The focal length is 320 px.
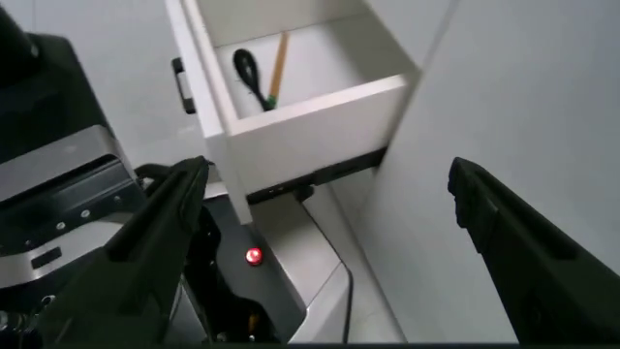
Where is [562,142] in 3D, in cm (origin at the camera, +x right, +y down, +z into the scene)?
(14.9, -1.9, 18.3)

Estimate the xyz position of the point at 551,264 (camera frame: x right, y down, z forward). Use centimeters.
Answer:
(5.6, 2.1, 7.2)

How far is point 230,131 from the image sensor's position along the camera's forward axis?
299 mm

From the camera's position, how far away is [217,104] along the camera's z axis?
30.8 cm

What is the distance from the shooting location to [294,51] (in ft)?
1.815

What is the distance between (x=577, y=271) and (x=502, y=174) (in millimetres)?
186

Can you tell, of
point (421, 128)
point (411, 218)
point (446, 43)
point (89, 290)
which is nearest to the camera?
point (89, 290)

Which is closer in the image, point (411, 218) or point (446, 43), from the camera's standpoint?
point (446, 43)

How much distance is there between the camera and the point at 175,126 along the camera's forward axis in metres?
0.947

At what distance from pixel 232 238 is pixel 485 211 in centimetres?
47.8

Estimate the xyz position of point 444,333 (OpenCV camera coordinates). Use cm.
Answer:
(18.0, 20.8, 41.5)

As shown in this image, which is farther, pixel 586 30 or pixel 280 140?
pixel 280 140

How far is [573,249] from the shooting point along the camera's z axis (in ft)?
0.251

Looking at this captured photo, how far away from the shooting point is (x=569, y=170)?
184 mm

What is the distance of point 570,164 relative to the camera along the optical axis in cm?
18.2

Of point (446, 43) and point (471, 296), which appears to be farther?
point (471, 296)

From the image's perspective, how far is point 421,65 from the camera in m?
0.291

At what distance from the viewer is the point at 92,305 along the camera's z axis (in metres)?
0.063

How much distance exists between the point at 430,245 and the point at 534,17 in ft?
0.866

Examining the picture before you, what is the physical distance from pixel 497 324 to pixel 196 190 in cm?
31.6

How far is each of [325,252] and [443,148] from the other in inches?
10.25

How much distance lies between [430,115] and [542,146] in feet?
0.377

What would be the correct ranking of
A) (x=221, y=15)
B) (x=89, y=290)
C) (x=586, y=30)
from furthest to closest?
1. (x=221, y=15)
2. (x=586, y=30)
3. (x=89, y=290)
